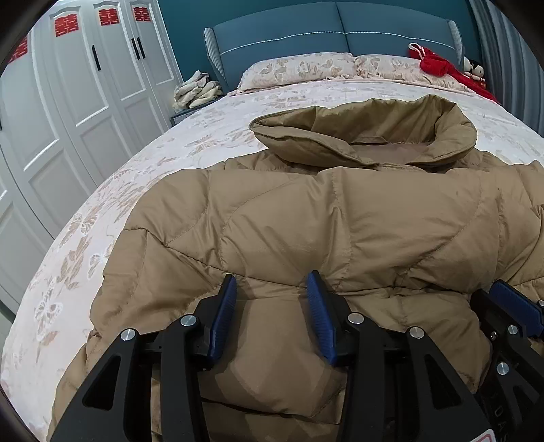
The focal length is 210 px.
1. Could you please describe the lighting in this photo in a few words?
Bright, fairly even indoor light
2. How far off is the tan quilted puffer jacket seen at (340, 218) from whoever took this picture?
About 4.3 inches.
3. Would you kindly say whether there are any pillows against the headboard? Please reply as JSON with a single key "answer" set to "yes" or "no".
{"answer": "yes"}
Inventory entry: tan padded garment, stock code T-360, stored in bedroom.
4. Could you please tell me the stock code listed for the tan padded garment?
T-360
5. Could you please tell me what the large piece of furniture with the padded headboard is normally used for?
Sleeping or resting
